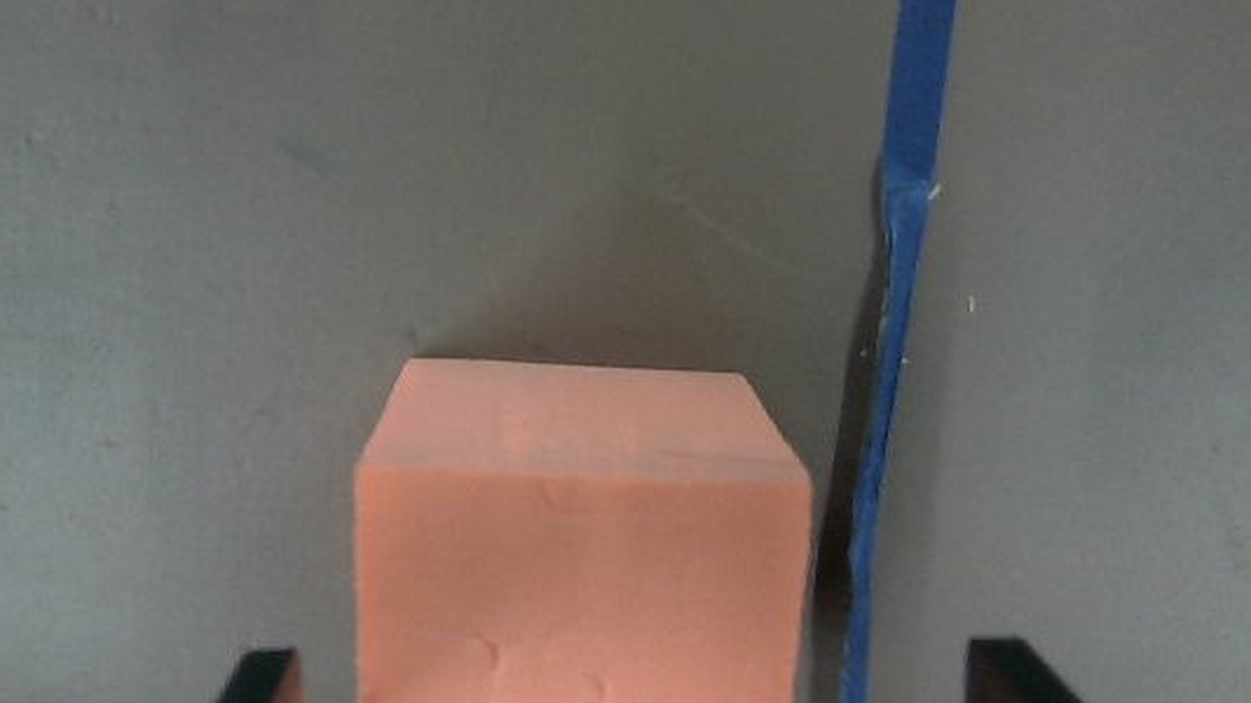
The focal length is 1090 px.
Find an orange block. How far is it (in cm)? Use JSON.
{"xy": [584, 542], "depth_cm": 14.3}
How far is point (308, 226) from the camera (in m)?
0.196
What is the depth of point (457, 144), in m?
0.194
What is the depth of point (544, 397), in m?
0.178
